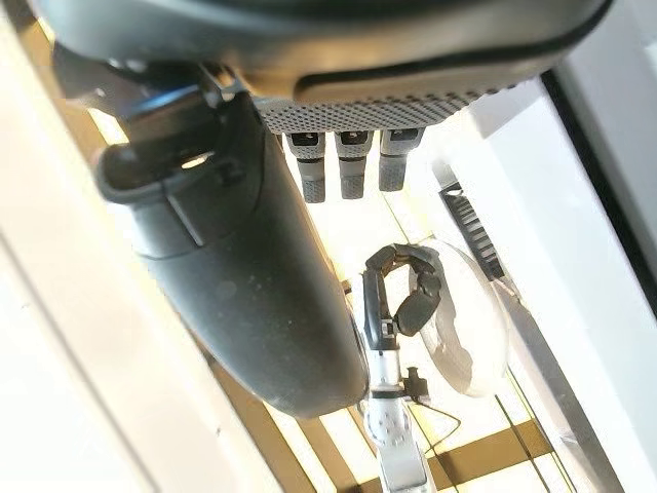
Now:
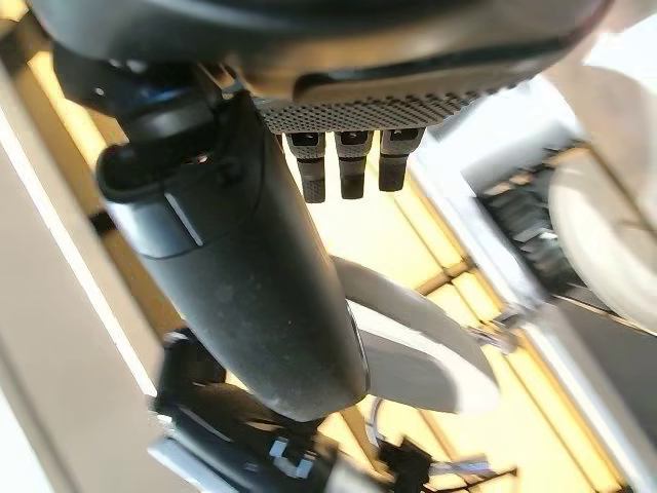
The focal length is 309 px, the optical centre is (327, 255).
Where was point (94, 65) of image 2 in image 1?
on the gripper
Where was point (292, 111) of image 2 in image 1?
on the gripper
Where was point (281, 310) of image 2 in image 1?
on the gripper
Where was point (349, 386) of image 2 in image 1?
on the gripper
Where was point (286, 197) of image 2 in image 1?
on the gripper
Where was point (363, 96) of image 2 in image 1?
on the gripper
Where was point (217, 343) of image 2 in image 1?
on the gripper
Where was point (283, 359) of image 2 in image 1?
on the gripper
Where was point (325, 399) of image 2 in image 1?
on the gripper
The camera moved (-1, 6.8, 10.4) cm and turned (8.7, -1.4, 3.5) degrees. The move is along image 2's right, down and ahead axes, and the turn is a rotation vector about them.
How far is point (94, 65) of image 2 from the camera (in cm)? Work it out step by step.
Match in image 1: it moves with the camera, so can't triangulate
Estimated depth ≈ 4.7 cm
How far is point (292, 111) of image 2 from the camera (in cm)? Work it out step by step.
Match in image 1: it moves with the camera, so can't triangulate
Estimated depth ≈ 8.1 cm
